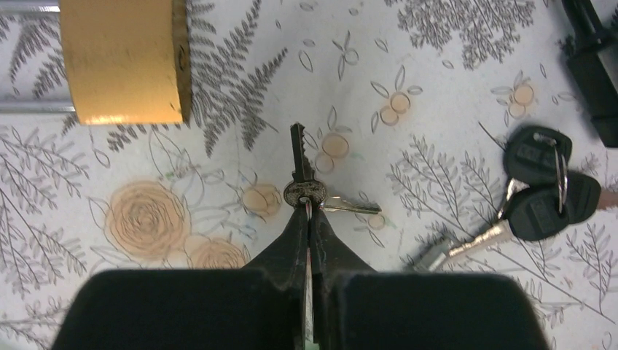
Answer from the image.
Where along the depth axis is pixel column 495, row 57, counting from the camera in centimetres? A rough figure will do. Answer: 15 centimetres
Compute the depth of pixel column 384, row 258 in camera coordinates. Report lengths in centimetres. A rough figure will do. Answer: 16 centimetres
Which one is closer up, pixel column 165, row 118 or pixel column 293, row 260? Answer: Pixel column 293, row 260
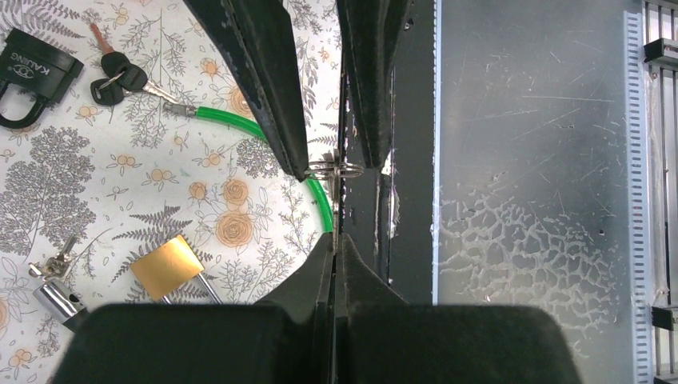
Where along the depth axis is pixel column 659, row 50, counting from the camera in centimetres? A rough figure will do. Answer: 55 centimetres
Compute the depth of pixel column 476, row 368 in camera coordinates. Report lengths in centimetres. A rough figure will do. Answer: 3 centimetres
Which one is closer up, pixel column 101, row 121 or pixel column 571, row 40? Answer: Pixel column 101, row 121
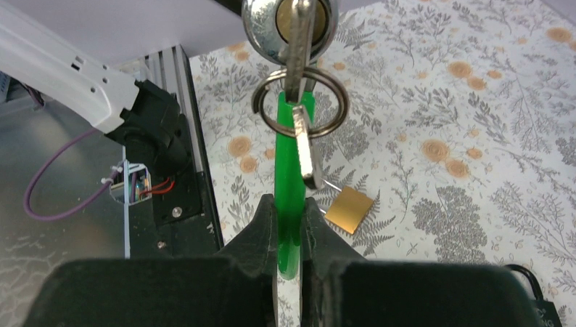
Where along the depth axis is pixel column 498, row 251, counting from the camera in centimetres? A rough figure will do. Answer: 38 centimetres
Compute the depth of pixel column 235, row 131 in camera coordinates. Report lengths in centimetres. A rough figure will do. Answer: 53 centimetres
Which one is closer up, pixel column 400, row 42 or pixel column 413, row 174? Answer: Pixel column 413, row 174
